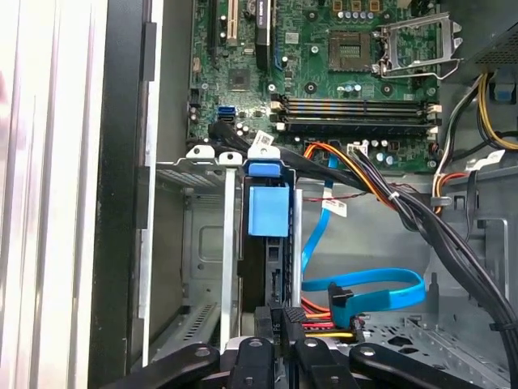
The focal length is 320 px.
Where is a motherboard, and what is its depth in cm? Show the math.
Position in the image: (286, 69)
Opposite edges: (191, 80), (437, 86)
Span in the image = √((437 - 191)² + (86 - 80)²) = 246 px
Actual span ≈ 24.3 cm
Depth = focal length · actual span / span in the image = 320 · 24.3 / 246 = 31.6 cm
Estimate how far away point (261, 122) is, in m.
0.315
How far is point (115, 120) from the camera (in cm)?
15.8
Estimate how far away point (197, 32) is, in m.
0.323
